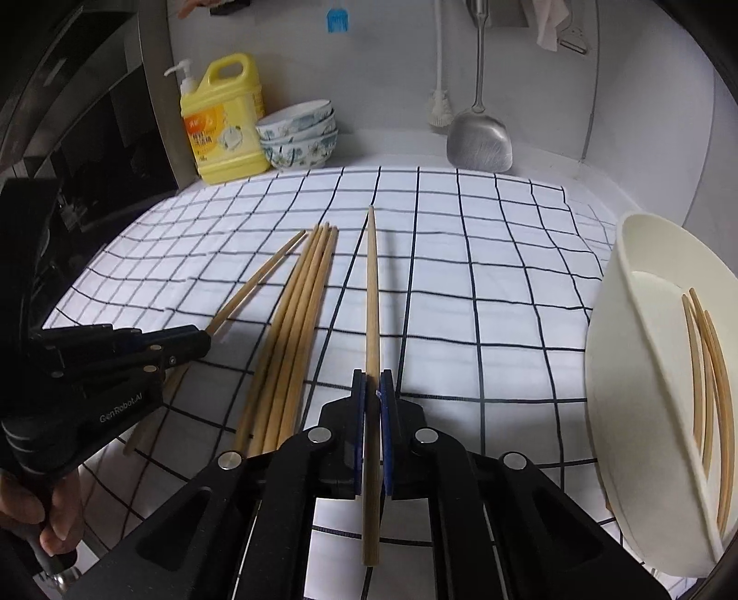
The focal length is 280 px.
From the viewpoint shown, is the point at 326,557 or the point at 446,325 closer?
the point at 326,557

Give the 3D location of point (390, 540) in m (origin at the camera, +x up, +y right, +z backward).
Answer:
(-0.100, 0.009, -0.097)

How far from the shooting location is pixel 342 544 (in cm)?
9.6

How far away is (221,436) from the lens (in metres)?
0.13

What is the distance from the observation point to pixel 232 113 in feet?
1.00

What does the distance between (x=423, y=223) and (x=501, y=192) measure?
116mm

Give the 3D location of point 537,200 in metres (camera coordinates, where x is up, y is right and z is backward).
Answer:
(0.135, 0.196, -0.271)

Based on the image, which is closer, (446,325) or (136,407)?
(136,407)

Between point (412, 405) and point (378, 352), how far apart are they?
0.04 meters

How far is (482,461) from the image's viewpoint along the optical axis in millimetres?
72

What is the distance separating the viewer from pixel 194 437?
132mm

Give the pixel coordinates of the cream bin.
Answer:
(645,323)

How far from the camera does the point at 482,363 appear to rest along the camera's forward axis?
15.7 centimetres

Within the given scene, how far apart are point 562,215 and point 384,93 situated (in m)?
0.32

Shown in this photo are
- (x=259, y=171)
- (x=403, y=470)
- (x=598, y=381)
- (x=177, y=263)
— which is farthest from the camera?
(x=259, y=171)

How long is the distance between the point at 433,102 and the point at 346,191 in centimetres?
22.1

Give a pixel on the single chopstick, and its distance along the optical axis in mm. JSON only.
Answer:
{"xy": [373, 286], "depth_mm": 169}

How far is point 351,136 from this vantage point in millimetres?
399

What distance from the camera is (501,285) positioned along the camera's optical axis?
197 millimetres
